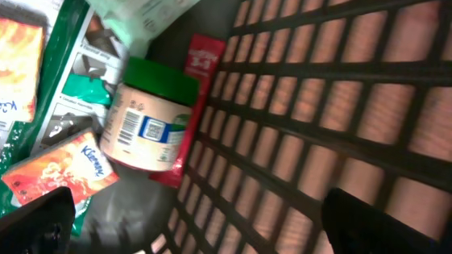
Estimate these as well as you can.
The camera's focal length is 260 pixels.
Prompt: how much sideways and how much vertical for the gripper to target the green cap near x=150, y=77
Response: 0.035 m to the left, then 0.006 m up

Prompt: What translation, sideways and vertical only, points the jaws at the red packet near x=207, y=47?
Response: 0.012 m to the right, then 0.011 m up

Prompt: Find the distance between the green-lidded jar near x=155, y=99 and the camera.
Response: 0.201 m

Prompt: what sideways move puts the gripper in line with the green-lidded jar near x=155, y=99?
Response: 0.030 m to the left

